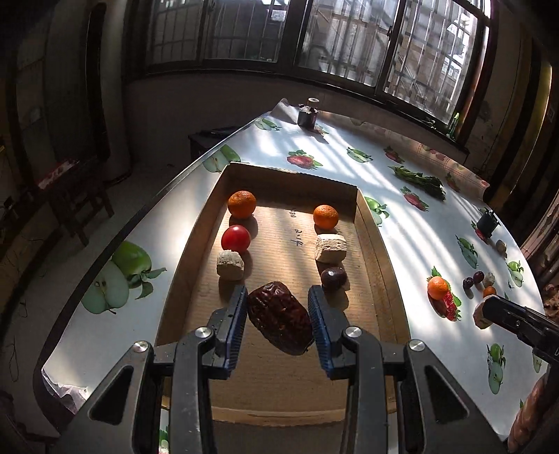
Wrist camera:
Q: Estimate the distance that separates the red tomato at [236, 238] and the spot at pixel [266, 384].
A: 14.1 centimeters
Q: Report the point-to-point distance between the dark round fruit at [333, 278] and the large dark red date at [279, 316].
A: 11.6 centimeters
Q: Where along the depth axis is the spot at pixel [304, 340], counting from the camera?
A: 10.0 centimeters
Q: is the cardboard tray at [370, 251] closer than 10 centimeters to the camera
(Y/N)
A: N
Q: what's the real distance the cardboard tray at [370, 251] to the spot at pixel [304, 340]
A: 18.5 centimeters
